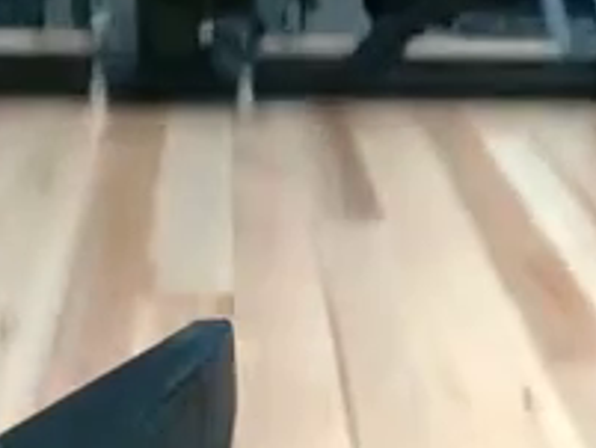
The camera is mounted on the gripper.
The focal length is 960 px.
From the look of it, the surface at [13, 188] is 588 mm from the camera.
Relative to the camera, the surface at [434, 170] sits at a depth of 628 mm.
From where the picture was taken, the surface at [375, 203] is about 581 mm away.
In camera coordinates, the surface at [206, 342] has a depth of 99 mm.
The surface at [25, 434] lies at roughly 79 mm from the camera.
The surface at [378, 256] is at a depth of 516 mm.
The estimated distance from the surface at [13, 188] to the surface at [378, 256] is 225 mm.
The range from the camera to the surface at [194, 209] is 567 mm.
